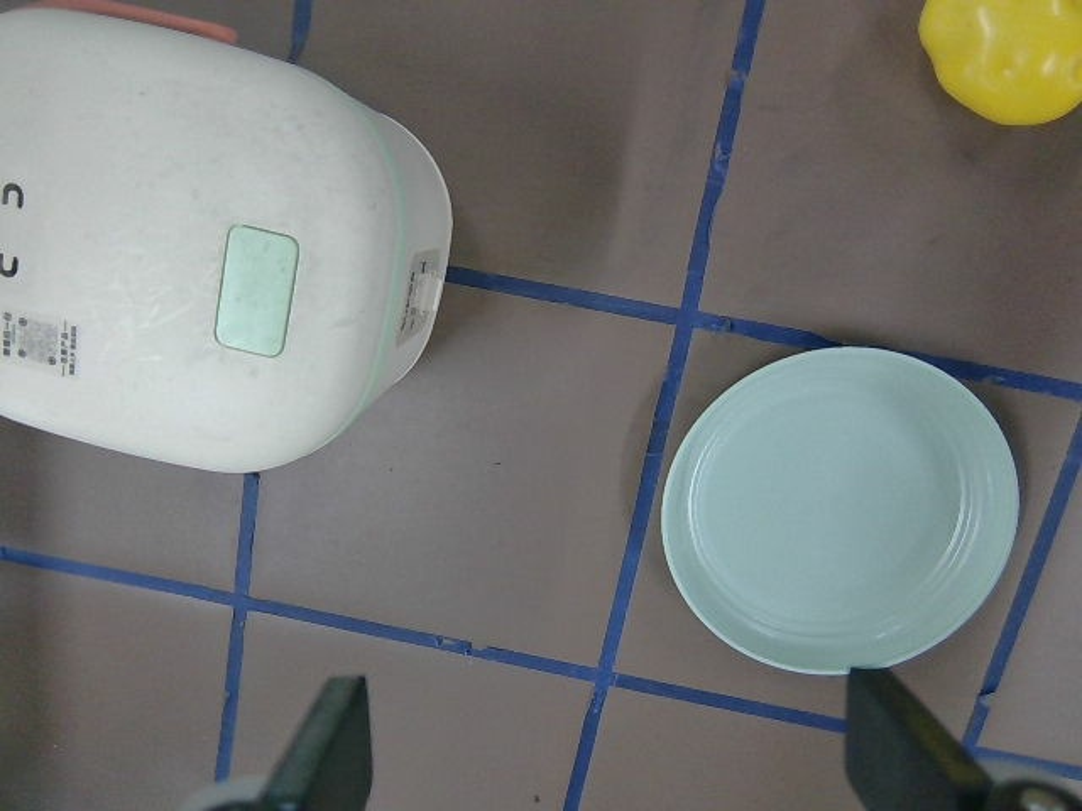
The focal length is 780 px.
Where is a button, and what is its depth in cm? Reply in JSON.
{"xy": [261, 257], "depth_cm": 28.0}
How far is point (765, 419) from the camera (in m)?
0.457
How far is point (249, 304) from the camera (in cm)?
28.4
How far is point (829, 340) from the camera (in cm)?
45.4
